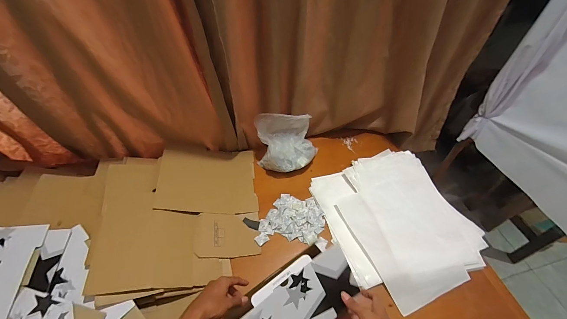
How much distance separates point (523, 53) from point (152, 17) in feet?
3.437

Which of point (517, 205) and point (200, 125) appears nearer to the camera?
point (200, 125)

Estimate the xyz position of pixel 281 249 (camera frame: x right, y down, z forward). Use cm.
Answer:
(-0.6, 26.4, 76.8)

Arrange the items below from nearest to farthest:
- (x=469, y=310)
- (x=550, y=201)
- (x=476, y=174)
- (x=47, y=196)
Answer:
(x=469, y=310), (x=47, y=196), (x=550, y=201), (x=476, y=174)

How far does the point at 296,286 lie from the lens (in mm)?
520

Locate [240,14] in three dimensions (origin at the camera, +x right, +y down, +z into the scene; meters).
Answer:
(-0.106, -0.361, 0.649)

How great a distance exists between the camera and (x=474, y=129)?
3.393ft

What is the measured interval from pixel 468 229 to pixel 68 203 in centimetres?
116.6

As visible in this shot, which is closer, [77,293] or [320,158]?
[77,293]

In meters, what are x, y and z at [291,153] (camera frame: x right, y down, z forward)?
(0.027, -0.021, 0.915)

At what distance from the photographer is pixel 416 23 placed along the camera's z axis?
0.679 metres

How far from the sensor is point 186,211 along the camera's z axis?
78.2 cm

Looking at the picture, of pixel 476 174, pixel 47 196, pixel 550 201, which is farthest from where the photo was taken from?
pixel 476 174

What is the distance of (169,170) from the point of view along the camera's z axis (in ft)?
2.780

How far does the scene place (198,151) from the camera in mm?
956

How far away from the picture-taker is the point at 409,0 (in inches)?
26.35

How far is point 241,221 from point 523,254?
1.658 m

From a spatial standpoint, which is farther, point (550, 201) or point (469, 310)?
point (550, 201)

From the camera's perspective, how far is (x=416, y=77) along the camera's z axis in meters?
0.771

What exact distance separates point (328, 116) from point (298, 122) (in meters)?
0.119

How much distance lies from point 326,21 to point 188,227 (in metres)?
0.693

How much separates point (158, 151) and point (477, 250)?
1033 mm

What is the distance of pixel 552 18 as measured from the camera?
715 millimetres
